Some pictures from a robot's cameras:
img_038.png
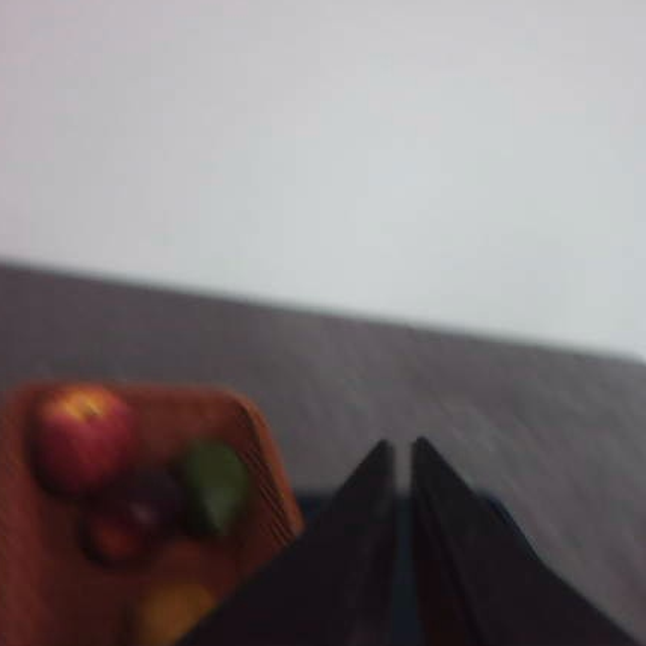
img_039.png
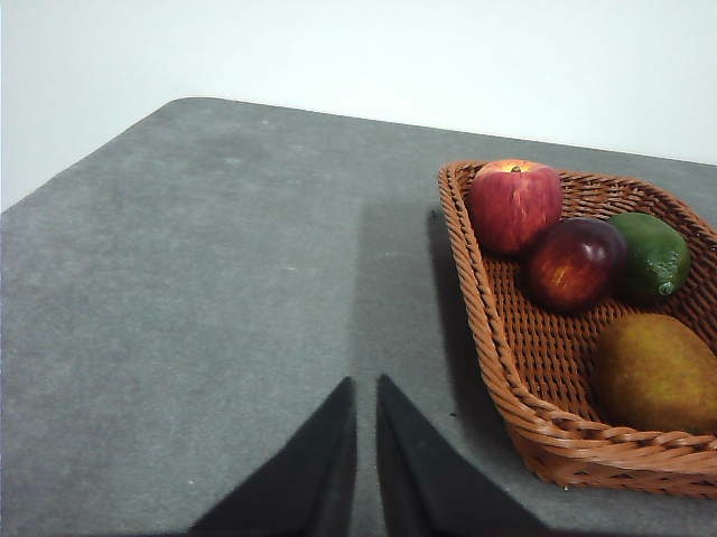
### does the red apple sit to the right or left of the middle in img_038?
left

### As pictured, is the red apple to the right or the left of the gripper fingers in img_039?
right

